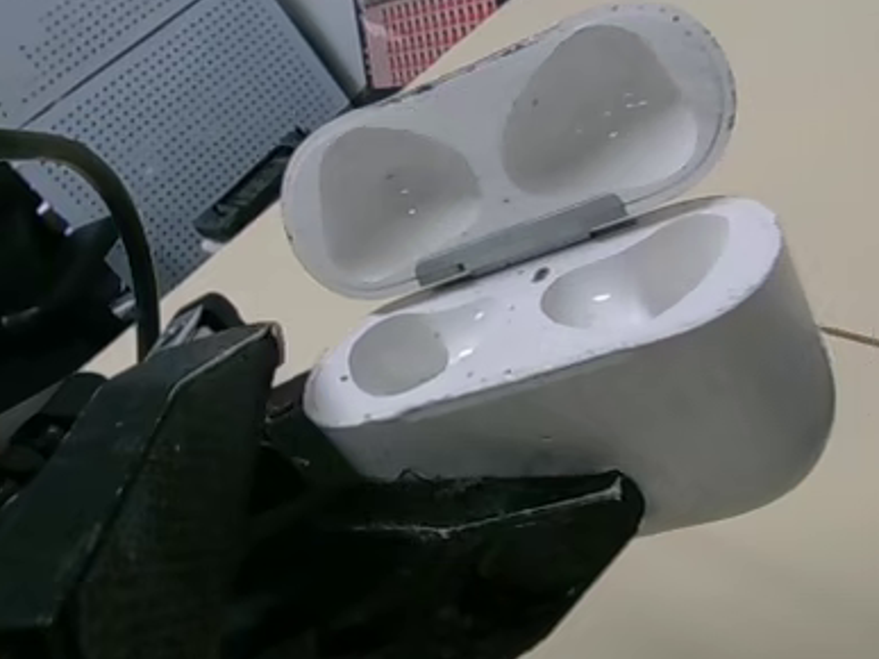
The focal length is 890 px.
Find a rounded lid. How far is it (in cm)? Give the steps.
Position in the image: (614, 105)
Edges: (290, 233), (728, 69)
Apparent size = √((728 - 290)² + (233 - 69)²) = 468 px
Real size ≈ 5.6 cm
Depth = focal length · real size / apparent size = 890 · 5.6 / 468 = 10.6 cm
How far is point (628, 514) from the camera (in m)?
0.090
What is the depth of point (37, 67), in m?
1.154
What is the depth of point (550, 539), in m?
0.090
